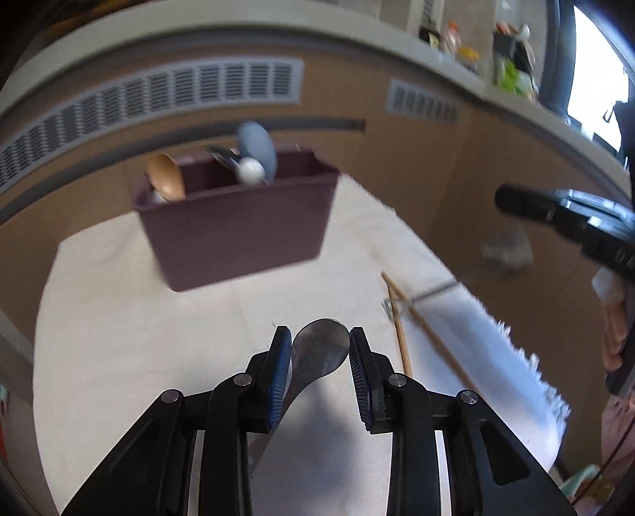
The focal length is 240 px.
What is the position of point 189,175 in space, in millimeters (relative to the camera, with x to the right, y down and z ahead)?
(-127, -93, 207)

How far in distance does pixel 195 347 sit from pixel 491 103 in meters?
0.85

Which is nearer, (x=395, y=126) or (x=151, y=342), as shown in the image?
(x=151, y=342)

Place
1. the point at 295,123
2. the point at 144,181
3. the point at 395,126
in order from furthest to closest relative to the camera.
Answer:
the point at 395,126 > the point at 295,123 > the point at 144,181

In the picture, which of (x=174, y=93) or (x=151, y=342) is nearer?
(x=151, y=342)

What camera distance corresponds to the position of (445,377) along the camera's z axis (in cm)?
19.2

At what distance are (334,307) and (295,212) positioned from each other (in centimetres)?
9.8

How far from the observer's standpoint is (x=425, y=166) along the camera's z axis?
579mm

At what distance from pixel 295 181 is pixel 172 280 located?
15.1cm

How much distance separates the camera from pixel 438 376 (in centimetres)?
19.3

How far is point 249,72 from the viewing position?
0.26m

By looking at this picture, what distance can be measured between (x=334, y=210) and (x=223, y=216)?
0.664ft

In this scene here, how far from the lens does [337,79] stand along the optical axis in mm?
325

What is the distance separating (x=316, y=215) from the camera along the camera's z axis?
23.0cm

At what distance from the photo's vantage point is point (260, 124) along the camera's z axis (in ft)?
1.10

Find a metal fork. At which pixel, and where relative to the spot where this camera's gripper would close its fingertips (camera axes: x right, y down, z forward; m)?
[420, 298], offset (0.114, -0.001, 0.123)

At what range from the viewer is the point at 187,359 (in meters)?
0.18

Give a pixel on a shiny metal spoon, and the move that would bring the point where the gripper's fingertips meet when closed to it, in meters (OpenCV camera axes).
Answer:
(318, 351), offset (0.001, 0.008, -0.009)

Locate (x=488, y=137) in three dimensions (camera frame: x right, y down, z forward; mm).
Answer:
(495, -379, 504)
